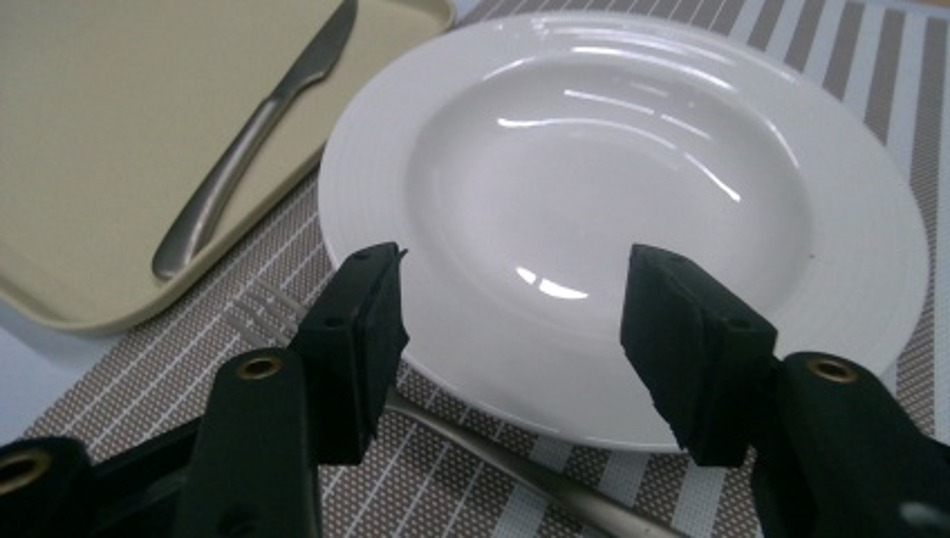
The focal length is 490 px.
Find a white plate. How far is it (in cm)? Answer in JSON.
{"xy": [565, 137], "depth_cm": 23.0}
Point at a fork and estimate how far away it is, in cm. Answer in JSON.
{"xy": [588, 505], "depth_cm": 14.5}
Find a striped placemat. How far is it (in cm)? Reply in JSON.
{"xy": [865, 48], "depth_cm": 28.0}
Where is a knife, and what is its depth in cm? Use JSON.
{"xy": [187, 238], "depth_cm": 19.9}
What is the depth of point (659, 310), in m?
0.086
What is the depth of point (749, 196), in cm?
20.0
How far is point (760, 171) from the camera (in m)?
0.200
